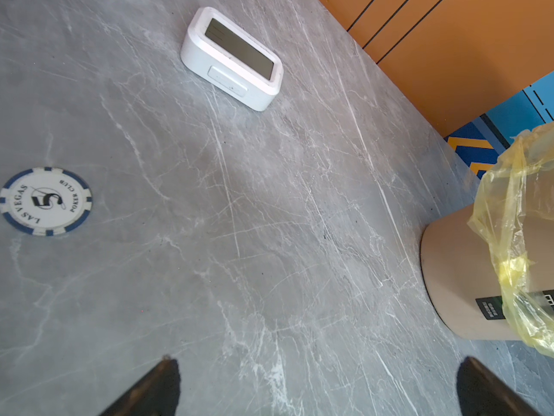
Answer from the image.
> When the poker chip @ <45, 201> is spotted before the white timer during a straight side-to-side glance across the photo, toward which side, left or right, is the glance moving?
right
> Which way would you flick the poker chip @ <45, 201>, right or left from the camera's view, to widen its gap to the white timer?
left
> Would a student be correct in claiming the camera is closer to the poker chip @ <45, 201> than to the white timer?
yes
> Starting from the centre of the picture, which direction leads toward the bin @ <475, 278>, right or left?
right
